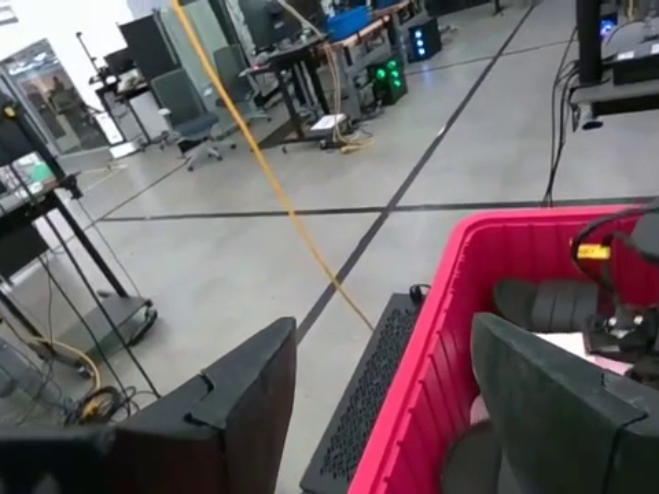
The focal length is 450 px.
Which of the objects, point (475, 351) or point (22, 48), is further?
point (22, 48)

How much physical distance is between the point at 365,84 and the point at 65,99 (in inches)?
144.07

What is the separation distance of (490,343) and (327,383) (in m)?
1.874

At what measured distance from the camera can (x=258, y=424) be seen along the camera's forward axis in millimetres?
75

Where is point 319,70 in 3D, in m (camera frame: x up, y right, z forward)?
(1.755, -0.099, 4.438)

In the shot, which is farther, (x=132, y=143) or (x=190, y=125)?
(x=132, y=143)

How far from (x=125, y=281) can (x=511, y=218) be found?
317.7 cm

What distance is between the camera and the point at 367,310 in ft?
7.170

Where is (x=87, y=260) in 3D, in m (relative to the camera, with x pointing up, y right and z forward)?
(-0.103, -1.877, 3.469)

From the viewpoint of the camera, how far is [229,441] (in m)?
0.062

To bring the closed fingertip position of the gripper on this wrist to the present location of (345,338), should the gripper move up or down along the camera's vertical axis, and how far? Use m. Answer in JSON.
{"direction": "down", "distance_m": 0.406}

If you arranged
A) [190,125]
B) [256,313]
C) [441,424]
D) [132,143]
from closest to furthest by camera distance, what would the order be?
[441,424]
[256,313]
[190,125]
[132,143]

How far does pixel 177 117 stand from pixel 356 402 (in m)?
4.665

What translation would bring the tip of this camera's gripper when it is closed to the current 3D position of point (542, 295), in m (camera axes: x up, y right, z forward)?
(-0.039, 0.246, 0.420)

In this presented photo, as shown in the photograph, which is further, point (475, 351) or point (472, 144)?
point (472, 144)

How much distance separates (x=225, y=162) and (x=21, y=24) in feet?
9.204

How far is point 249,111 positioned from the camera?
5.844 meters

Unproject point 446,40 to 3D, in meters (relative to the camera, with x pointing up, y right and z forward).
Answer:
(2.906, 1.656, 6.217)

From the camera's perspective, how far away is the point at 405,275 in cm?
232.1

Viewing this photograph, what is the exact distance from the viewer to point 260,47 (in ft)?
12.886

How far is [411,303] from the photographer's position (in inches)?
54.25

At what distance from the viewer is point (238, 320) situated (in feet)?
8.003

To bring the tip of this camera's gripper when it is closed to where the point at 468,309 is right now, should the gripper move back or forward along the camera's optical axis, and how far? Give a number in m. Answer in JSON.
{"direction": "forward", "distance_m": 0.423}

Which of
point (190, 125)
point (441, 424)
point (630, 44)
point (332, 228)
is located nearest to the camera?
point (441, 424)

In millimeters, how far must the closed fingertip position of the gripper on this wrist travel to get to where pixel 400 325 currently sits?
1227

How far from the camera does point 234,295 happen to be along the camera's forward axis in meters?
2.665

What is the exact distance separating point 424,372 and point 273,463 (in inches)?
13.79
